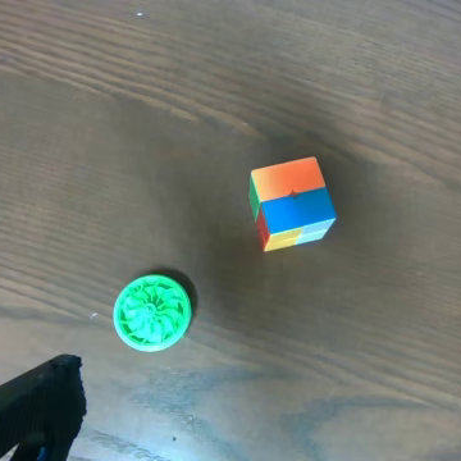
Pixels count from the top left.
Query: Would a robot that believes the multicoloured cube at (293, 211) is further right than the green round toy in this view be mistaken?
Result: No.
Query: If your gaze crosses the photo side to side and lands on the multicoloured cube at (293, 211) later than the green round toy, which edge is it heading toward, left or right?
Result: Right.
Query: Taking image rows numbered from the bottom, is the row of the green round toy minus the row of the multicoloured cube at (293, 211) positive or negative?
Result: Negative.
